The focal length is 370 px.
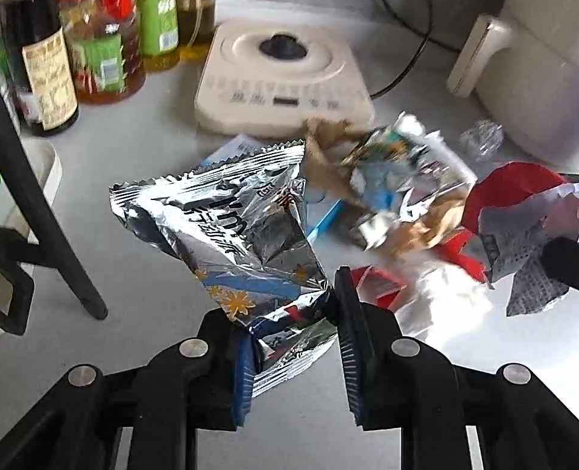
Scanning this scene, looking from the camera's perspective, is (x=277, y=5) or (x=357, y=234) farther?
(x=277, y=5)

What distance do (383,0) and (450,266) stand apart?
0.380 m

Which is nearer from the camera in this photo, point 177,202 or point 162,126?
point 177,202

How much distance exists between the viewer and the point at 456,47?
0.468 m

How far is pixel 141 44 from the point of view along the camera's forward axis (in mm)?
334

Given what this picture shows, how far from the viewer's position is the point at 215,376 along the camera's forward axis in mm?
80

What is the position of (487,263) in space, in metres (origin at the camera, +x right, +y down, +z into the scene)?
(0.085, 0.014, 0.145)

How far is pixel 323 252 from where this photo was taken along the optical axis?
273 mm

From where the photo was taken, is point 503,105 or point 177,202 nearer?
point 177,202

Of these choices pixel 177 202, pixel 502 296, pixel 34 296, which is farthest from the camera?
pixel 502 296

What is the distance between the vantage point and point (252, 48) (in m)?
0.387

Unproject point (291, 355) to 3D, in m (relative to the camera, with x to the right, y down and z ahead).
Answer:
(0.001, 0.039, 0.116)

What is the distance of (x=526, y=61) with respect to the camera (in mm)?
327

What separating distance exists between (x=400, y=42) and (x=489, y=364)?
1.442 feet

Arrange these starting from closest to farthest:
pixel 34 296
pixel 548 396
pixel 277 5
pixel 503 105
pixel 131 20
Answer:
pixel 548 396 < pixel 34 296 < pixel 131 20 < pixel 503 105 < pixel 277 5

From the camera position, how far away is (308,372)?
8.64 inches

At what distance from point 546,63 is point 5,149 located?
0.460 meters

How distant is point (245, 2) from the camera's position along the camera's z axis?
1.388ft

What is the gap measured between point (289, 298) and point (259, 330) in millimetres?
13

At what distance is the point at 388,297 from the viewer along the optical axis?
246 mm

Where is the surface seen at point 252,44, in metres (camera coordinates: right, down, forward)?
(-0.045, -0.221, 0.393)

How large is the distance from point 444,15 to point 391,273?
0.414m

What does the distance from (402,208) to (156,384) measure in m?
0.195
